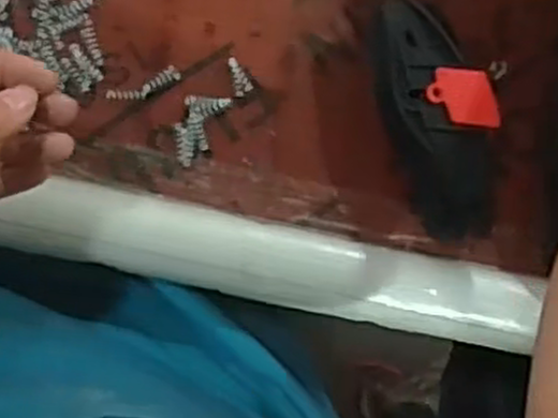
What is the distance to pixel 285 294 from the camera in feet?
1.547

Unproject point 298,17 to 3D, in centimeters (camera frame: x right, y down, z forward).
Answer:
(1.0, -11.3, 48.6)

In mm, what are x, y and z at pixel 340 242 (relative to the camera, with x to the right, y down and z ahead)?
(31, 17, 476)

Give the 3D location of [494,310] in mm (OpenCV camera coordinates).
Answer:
(115, 55, 498)

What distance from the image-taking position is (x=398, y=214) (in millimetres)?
502

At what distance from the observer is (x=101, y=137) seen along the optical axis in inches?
17.62

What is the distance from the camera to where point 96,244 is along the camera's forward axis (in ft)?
1.431

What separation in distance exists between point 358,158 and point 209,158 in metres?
0.094

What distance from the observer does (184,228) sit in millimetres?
449

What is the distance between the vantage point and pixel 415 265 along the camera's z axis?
49.8 cm

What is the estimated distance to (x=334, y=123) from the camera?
50.1 cm

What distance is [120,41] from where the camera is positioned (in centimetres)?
45.0

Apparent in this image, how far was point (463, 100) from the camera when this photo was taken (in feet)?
1.540

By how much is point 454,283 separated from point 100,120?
8.74 inches
